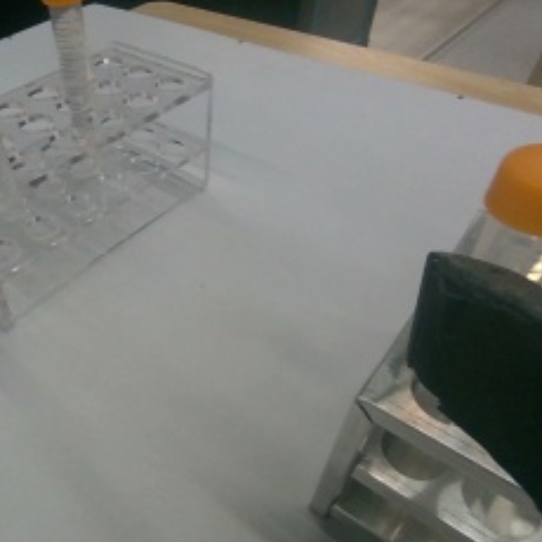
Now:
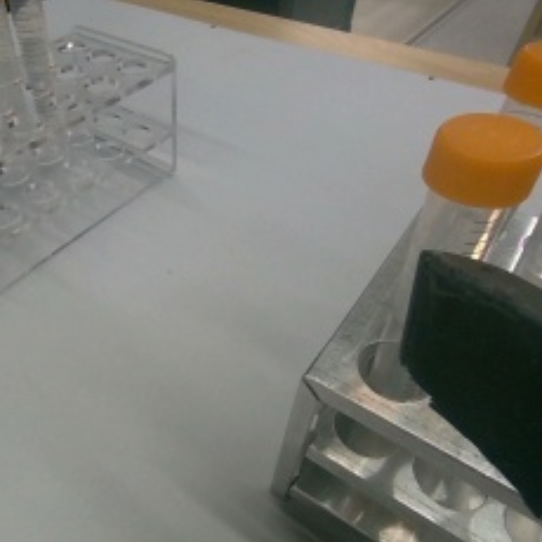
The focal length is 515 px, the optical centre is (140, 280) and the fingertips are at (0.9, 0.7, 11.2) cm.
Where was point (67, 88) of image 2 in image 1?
[105, 103]
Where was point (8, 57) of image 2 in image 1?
[49, 72]
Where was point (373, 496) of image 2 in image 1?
[418, 516]
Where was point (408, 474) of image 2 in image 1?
[457, 497]
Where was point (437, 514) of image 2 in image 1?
[485, 538]
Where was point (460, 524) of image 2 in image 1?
out of view
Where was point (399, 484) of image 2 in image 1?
[447, 506]
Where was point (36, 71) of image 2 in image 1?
[75, 86]
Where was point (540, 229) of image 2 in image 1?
out of view
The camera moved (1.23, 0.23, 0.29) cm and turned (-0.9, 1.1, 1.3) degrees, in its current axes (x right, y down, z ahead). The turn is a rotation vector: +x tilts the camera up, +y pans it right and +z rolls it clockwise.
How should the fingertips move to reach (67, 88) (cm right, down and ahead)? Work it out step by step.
In image 1: (105, 103)
Lens distortion: small
Without the rotation = (105, 103) rotated by (0.9, -1.1, -1.3) degrees = (91, 95)
Parallax in x = 91 − 67 = 24 px
Pixels from centre = 91 − 140 = -49 px
Depth = (focal length × move right − pixels from centre × move ahead) ÷ parallax = (515 × 1.23 − (-49) × 0.29) ÷ 24 = (633.45 − (-14.21)) ÷ 24 = 647.66 ÷ 24 = 27.0 cm
Right of the camera = (x − centre x) × depth ÷ focal length = (67 − 140) × 27.0 ÷ 515 = -3.8 cm
Down from the camera = (y − centre y) × depth ÷ focal length = (88 − 280) × 27.0 ÷ 515 = -10.1 cm
From the fingertips = (right, down, depth) − fingertips = (-3.8, -10.1, 27.0) − (0.9, 0.7, 11.2) = (-4.7, -10.8, 15.8) cm
Would the fingertips close on that exact spot? no
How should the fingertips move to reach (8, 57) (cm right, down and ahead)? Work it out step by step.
In image 1: (49, 72)
Lens distortion: small
Without the rotation = (49, 72) rotated by (0.9, -1.1, -1.3) degrees = (33, 64)
Parallax in x = 33 − 8 = 25 px
Pixels from centre = 33 − 140 = -107 px
Depth = (focal length × move right − pixels from centre × move ahead) ÷ parallax = (515 × 1.23 − (-107) × 0.29) ÷ 25 = (633.45 − (-31.03)) ÷ 25 = 664.48 ÷ 25 = 26.6 cm
Right of the camera = (x − centre x) × depth ÷ focal length = (8 − 140) × 26.6 ÷ 515 = -6.8 cm
Down from the camera = (y − centre y) × depth ÷ focal length = (57 − 280) × 26.6 ÷ 515 = -11.5 cm
From the fingertips = (right, down, depth) − fingertips = (-6.8, -11.5, 26.6) − (0.9, 0.7, 11.2) = (-7.7, -12.2, 15.4) cm
Would the fingertips close on that exact spot? no
